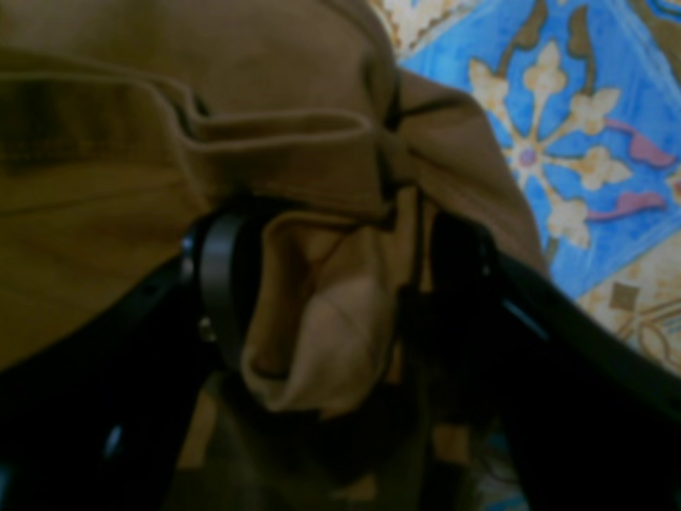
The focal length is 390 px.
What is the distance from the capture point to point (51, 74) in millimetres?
103

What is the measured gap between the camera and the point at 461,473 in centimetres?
10.7

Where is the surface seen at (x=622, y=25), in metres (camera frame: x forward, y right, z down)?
(0.116, 0.086, -0.070)

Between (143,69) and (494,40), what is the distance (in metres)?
0.102

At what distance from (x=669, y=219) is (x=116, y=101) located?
0.542ft

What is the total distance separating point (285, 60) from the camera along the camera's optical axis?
0.102 m

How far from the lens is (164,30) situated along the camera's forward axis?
0.346 feet

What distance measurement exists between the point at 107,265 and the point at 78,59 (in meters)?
0.055

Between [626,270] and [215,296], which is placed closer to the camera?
[215,296]

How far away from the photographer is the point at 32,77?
0.102 m

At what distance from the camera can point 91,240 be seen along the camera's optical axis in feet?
0.363

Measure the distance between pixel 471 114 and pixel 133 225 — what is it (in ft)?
0.330

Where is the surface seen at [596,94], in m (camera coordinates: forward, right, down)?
(0.118, 0.078, -0.049)

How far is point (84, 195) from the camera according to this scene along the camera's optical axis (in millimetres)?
109

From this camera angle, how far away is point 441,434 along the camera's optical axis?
0.345 ft

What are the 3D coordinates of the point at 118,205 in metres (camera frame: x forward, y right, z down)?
(0.109, -0.062, -0.014)

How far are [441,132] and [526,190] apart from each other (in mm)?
37

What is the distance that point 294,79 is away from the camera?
0.102 meters

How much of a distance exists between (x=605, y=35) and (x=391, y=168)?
82 millimetres
